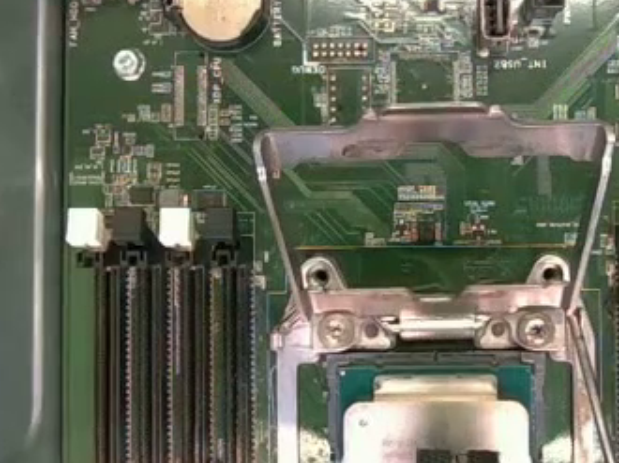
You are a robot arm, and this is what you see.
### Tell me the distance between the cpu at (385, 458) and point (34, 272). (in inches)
3.6 inches

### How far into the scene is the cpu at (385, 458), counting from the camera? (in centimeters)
17.0 centimeters

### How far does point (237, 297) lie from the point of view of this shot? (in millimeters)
182 millimeters

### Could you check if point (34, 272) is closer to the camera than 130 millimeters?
nope

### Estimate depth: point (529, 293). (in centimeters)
17.2 centimeters

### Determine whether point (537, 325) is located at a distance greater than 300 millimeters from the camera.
nope

